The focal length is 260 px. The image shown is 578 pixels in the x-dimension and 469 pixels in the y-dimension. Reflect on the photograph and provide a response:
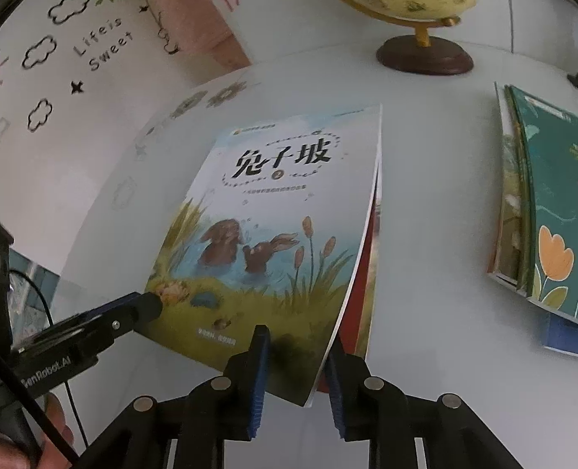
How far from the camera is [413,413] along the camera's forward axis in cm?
5.6

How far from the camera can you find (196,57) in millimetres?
1567

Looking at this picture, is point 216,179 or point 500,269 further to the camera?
point 216,179

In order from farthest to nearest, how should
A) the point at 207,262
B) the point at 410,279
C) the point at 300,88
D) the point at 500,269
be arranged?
the point at 300,88 → the point at 207,262 → the point at 410,279 → the point at 500,269

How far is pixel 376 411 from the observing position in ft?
0.19

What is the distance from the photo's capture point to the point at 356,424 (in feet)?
0.19

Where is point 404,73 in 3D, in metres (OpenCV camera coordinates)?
(0.139, -0.205, 0.250)

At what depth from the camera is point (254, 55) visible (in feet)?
1.37

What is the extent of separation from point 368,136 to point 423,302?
119 mm

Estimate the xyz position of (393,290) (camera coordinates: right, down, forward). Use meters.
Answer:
(0.059, 0.031, 0.135)

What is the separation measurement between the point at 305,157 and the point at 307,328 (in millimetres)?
124

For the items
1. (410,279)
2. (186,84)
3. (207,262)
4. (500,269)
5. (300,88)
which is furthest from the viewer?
(186,84)

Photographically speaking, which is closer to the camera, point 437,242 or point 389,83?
point 437,242

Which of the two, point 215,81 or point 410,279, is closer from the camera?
point 410,279

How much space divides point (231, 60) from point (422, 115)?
231.4 centimetres

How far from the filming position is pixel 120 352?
7.51 inches

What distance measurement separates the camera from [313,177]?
173mm

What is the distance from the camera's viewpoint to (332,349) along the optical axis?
9.5 centimetres

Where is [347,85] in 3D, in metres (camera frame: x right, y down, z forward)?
(0.068, -0.183, 0.269)

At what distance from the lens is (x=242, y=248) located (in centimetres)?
16.5

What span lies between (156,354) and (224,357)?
8.7cm

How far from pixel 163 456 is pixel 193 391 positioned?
25mm

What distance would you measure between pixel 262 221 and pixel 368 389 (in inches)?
4.95
